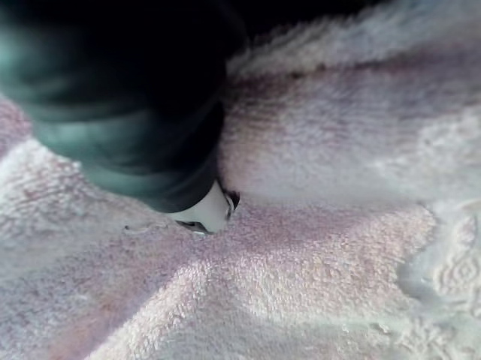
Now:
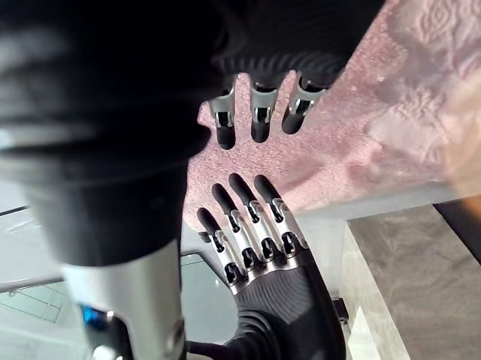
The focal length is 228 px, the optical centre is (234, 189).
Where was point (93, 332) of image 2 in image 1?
moved
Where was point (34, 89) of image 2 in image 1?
moved
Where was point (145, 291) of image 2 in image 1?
moved
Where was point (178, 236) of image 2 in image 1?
on the gripper
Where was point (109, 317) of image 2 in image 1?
moved
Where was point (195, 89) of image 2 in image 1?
on the gripper
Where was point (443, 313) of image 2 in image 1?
out of view
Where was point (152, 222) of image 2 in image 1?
on the gripper
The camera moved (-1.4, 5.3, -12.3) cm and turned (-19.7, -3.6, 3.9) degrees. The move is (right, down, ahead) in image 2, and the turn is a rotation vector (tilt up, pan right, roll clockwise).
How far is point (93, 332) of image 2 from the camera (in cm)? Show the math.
Same point in image 1: it moved, so can't triangulate
Depth ~ 6.0 cm
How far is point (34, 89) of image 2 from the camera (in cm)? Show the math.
Same point in image 1: it moved, so can't triangulate
Depth ~ 3.7 cm
